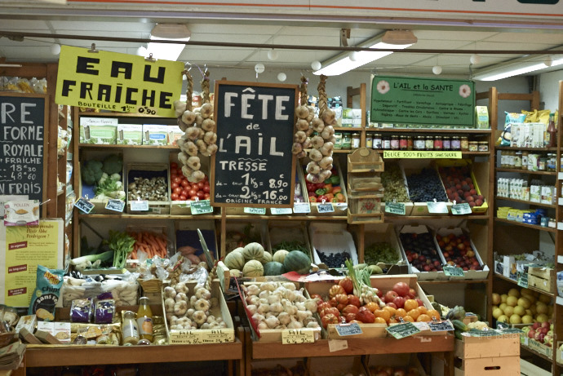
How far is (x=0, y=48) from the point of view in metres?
5.93

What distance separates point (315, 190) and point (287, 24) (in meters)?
4.07

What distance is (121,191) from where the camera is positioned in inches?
258

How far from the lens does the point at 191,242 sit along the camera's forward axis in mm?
6957

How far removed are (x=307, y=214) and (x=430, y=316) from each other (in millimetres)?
3203

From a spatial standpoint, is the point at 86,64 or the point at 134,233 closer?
the point at 86,64

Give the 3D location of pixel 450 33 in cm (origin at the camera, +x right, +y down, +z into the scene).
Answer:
(146, -134, 529)

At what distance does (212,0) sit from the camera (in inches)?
113

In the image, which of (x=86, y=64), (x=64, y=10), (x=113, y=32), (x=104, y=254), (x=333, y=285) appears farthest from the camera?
(x=104, y=254)

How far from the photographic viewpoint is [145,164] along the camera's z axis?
22.8ft

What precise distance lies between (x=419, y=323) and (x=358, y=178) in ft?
9.75

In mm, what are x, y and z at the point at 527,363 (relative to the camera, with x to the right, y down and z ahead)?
(2606, 1858, 6484)

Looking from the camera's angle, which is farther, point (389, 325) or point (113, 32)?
point (113, 32)

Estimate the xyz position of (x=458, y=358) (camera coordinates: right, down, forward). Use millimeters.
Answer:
(1067, 1030, 3697)

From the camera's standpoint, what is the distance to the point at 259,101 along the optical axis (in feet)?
11.8

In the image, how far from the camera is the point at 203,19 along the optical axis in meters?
2.87

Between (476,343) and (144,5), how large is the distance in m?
2.58

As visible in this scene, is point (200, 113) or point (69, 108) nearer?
point (200, 113)

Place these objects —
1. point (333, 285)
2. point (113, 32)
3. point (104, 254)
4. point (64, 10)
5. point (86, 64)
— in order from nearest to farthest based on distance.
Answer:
point (64, 10)
point (86, 64)
point (333, 285)
point (113, 32)
point (104, 254)

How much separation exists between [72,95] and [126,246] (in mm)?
3444

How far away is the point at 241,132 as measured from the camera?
11.8 ft

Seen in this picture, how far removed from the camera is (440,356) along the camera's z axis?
3729 mm

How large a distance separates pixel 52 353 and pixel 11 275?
2.81 ft
